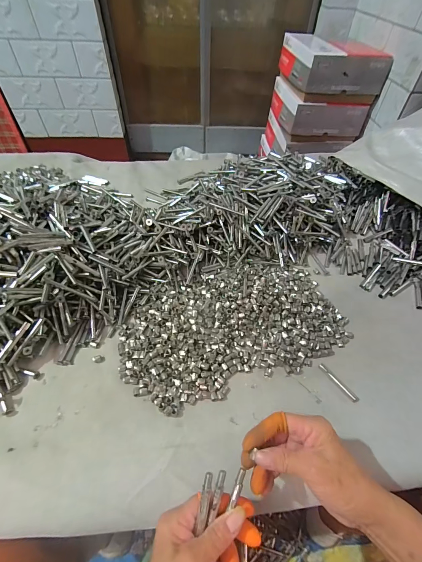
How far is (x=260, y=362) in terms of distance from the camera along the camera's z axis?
0.43 meters

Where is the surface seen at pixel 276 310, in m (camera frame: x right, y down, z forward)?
(0.117, 0.053, 0.479)

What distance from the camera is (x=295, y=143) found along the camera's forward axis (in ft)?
3.71

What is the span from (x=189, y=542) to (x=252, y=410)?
0.18 meters

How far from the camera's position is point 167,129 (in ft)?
5.03

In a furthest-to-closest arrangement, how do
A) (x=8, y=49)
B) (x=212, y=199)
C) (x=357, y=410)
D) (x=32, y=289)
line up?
(x=8, y=49), (x=212, y=199), (x=32, y=289), (x=357, y=410)

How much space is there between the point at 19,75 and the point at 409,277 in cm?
169.0

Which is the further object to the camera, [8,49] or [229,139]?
[229,139]

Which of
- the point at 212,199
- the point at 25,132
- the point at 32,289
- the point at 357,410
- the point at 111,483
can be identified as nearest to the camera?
the point at 111,483

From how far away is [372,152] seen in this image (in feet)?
2.21

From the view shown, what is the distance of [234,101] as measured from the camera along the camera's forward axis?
4.861 feet

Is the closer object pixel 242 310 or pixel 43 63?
pixel 242 310

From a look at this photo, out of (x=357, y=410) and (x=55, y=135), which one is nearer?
(x=357, y=410)

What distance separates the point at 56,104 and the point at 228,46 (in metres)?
0.86

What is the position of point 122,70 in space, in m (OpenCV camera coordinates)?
(-0.415, -0.992, 1.320)

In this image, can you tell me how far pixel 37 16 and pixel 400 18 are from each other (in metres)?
1.33

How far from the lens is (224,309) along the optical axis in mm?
478

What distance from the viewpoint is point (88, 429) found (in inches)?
14.56

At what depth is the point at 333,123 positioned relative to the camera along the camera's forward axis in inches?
42.28

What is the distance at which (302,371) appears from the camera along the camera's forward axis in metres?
0.42

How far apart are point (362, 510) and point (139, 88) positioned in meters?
1.70

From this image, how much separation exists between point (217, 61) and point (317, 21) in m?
0.46

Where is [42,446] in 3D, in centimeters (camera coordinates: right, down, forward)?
(-21.7, 21.4, 35.4)
